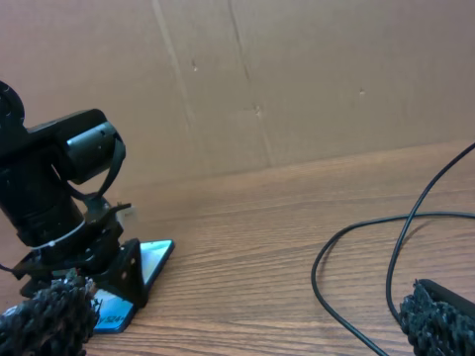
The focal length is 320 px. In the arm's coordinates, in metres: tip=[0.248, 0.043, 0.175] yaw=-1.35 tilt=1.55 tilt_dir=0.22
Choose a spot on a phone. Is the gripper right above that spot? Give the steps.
Phone: pixel (117, 311)
Spot straight below the gripper: below the picture
Offset right in the picture ~ -0.218 m
Offset up in the picture ~ 0.199 m
Picture right, in the arm's axes = (cos(yaw), sin(yaw)) = (cos(-1.35), sin(-1.35)) = (0.219, -0.976)
Picture up, in the arm's axes = (-sin(yaw), cos(yaw)) = (0.976, 0.219)
Move = offset right * picture right + offset up * picture up = -0.218 * (0.219, -0.976) + 0.199 * (0.976, 0.219) = (0.146, 0.256) m
Goal = tip + move = (0.248, 0.043) + (0.146, 0.256) = (0.394, 0.299) m
Length of the move = sqrt(0.146**2 + 0.256**2) = 0.295 m
Lined up (within 0.02 m)? 0.295 >= 0.02, so no
